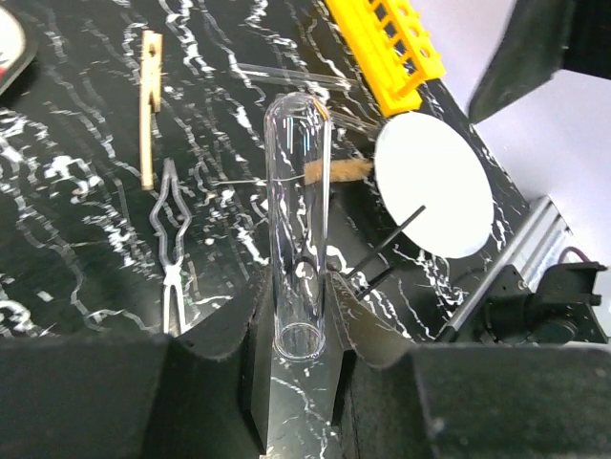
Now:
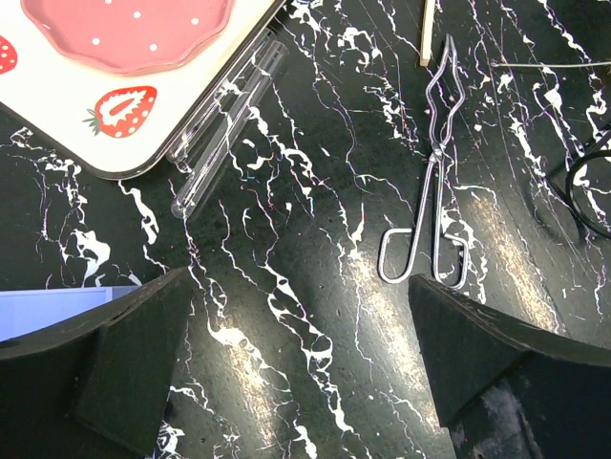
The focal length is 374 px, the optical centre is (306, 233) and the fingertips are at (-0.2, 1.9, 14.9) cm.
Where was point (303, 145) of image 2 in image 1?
[14, 293]
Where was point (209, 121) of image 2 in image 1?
out of view
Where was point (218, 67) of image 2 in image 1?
out of view
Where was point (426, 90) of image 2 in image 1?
[151, 214]
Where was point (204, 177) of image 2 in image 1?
out of view
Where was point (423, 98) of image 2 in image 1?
[150, 221]
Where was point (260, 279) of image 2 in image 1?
out of view
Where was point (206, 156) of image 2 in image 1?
out of view
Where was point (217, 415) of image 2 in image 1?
out of view
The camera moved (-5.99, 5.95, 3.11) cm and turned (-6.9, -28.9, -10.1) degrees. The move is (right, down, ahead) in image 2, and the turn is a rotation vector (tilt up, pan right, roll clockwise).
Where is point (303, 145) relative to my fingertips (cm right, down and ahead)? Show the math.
Same point in image 1: (14, 293)
Lens distortion: small
Corrected for the turn = (14, 293) rotated by (6.9, 28.9, 10.1) degrees = (245, 213)
Disparity in y = 213 − 145 = 68 px
Pixels from centre = 213 − 233 = -20 px
Depth = (focal length × move down − pixels from centre × move ahead) ÷ disparity = (374 × 5.95 − (-20) × 3.11) ÷ 68 = (2225.3 − (-62.2)) ÷ 68 = 2287.5 ÷ 68 = 33.6 cm
Right of the camera = (x − centre x) × depth ÷ focal length = (303 − 306) × 33.6 ÷ 374 = -0.3 cm
Down from the camera = (y − centre y) × depth ÷ focal length = (145 − 233) × 33.6 ÷ 374 = -7.9 cm
Offset = (right, down, depth) − fingertips = (-0.3, -7.9, 33.6) − (-0.2, 1.9, 14.9) = (-0.1, -9.8, 18.7) cm
Between the fingers? no
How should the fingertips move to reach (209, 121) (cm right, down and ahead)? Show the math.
Same point in image 1: out of view, so can't triangulate
Estimated depth ≈ 33.5 cm
Right of the camera = (x − centre x) × depth ÷ focal length = (209 − 306) × 33.5 ÷ 374 = -8.7 cm
Down from the camera = (y − centre y) × depth ÷ focal length = (121 − 233) × 33.5 ÷ 374 = -10.0 cm
Offset = (right, down, depth) − fingertips = (-8.7, -10.0, 33.5) − (-0.2, 1.9, 14.9) = (-8.5, -11.9, 18.6) cm
Between the fingers? no
